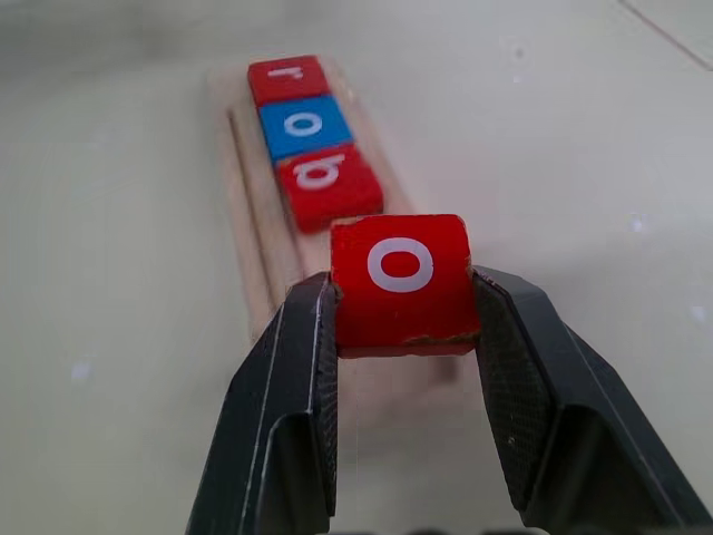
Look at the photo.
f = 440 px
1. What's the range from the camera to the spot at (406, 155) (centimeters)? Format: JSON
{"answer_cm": 17.7}
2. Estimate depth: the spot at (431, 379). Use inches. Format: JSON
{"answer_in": 4.5}
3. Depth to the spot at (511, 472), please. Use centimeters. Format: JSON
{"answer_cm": 7.1}
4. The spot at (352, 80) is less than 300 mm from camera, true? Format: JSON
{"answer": true}
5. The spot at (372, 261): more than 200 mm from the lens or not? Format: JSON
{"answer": false}
